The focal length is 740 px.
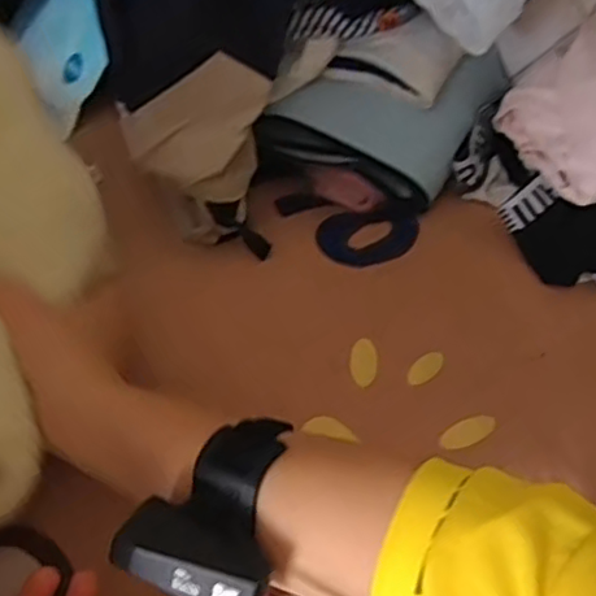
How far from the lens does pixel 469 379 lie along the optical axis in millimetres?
502

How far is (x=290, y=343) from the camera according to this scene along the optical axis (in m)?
0.535

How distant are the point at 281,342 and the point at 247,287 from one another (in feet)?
0.168

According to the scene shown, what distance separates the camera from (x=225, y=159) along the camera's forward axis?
1.880ft

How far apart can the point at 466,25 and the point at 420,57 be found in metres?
0.047

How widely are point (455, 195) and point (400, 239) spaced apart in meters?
0.061

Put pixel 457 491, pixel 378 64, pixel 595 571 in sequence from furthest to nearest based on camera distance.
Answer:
pixel 378 64
pixel 457 491
pixel 595 571

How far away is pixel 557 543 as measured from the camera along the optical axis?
0.278 metres

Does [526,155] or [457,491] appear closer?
[457,491]

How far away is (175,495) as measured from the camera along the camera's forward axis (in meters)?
0.362

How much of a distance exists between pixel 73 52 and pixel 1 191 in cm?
28.2

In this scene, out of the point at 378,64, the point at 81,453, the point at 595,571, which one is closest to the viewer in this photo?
the point at 595,571

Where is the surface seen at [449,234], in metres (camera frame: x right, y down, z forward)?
(0.120, -0.047, 0.583)

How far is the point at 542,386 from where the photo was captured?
48.3 cm

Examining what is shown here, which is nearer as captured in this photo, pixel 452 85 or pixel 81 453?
pixel 81 453

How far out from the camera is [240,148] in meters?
0.580

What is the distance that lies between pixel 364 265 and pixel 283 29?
0.587 feet

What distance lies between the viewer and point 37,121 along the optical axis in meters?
0.505

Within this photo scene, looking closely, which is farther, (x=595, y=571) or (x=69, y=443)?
(x=69, y=443)

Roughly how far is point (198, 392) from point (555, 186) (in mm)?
298

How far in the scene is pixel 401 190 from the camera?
601 millimetres

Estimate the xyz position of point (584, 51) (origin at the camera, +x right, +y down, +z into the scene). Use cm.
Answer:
(21.5, -17.9, 56.8)

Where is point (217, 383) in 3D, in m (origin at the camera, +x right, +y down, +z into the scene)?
(-0.053, 0.059, 0.503)
